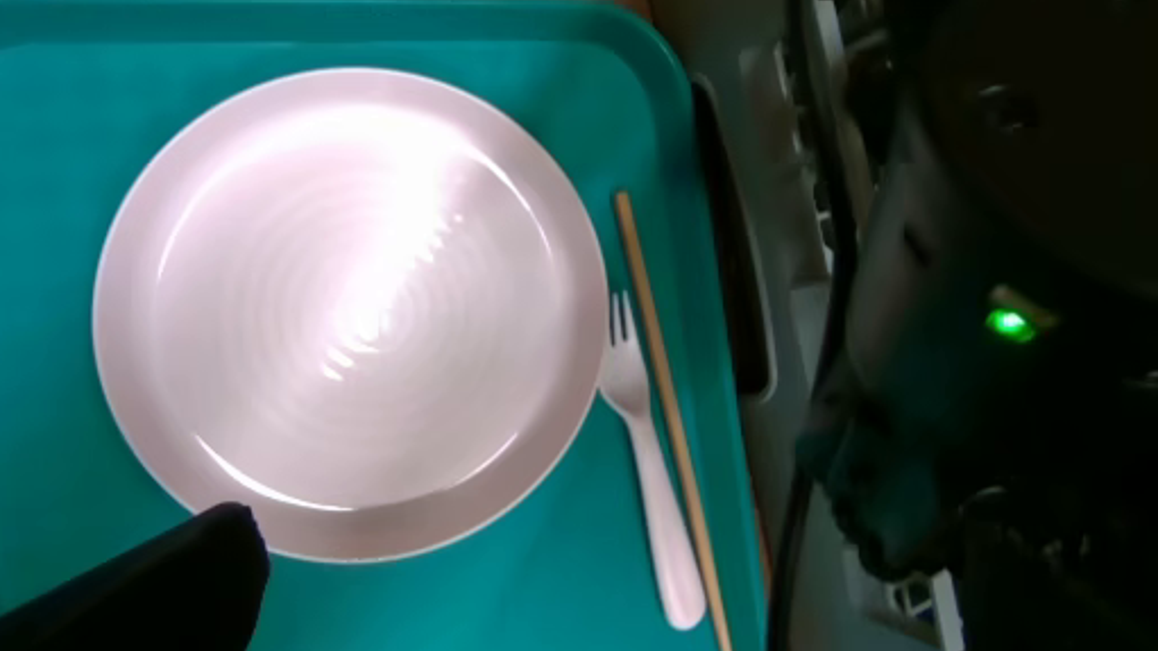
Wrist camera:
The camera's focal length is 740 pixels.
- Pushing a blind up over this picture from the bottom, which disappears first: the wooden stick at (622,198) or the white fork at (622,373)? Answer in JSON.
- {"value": "the white fork"}
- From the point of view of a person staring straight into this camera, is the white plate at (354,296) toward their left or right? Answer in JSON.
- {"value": "right"}
